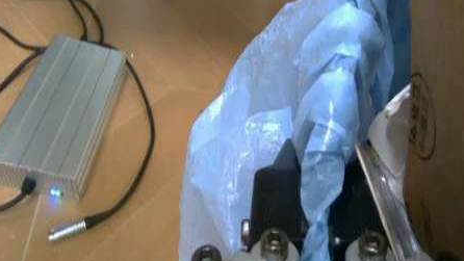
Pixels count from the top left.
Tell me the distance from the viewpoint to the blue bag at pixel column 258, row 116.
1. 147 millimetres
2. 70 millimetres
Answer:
1
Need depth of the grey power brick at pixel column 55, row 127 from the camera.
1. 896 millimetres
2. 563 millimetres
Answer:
2
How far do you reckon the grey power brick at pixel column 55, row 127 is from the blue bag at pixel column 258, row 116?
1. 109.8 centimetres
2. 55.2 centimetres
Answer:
2
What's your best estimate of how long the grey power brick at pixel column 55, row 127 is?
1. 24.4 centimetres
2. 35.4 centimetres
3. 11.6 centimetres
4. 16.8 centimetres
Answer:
1
